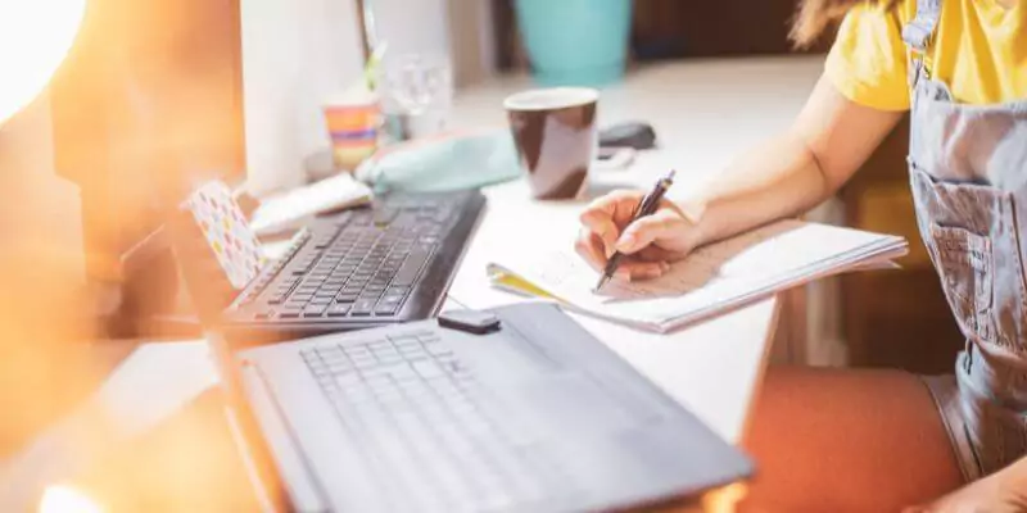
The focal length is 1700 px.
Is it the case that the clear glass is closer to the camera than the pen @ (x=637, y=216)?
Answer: No.
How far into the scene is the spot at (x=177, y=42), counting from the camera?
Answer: 1.27 meters.
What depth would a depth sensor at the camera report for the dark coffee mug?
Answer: 1.53 meters.
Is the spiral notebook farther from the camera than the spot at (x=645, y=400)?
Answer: Yes.
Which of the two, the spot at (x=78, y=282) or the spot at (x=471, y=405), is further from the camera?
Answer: The spot at (x=78, y=282).
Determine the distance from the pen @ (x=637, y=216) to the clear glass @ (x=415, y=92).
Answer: 0.57 meters.
